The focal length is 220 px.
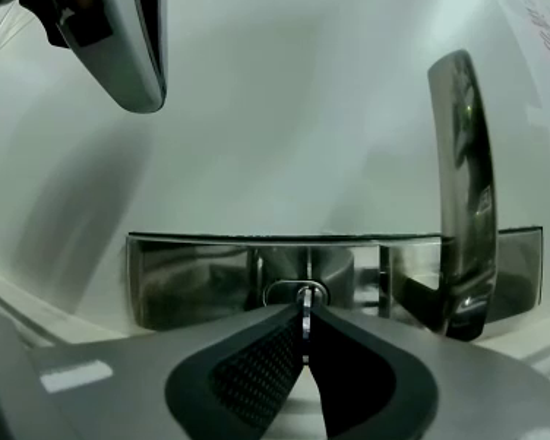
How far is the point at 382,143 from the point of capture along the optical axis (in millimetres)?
133

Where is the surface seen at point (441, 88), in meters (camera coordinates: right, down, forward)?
(0.074, -0.060, 0.072)

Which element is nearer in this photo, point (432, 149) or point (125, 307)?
point (432, 149)

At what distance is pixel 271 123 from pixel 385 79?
0.09 m

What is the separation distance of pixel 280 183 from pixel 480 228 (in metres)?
0.11

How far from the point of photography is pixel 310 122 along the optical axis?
0.466 feet

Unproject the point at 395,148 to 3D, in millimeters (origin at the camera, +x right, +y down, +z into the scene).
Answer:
(82, -49, 132)

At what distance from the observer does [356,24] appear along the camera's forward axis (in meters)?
0.14

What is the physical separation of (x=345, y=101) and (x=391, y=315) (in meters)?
0.15

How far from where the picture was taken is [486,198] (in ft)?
0.19

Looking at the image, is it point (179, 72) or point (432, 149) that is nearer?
point (432, 149)

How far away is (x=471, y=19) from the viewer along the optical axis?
4.56 inches

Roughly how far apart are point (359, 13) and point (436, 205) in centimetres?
18.0

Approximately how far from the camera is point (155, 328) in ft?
0.48

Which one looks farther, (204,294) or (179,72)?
(179,72)

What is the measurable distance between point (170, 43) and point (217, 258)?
19.6 cm

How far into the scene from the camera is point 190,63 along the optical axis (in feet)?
0.52

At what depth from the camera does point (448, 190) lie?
7.6 cm

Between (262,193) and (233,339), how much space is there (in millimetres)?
91

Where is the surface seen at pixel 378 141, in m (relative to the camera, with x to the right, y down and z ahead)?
(0.070, -0.054, 0.134)

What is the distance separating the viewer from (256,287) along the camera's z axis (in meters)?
0.13
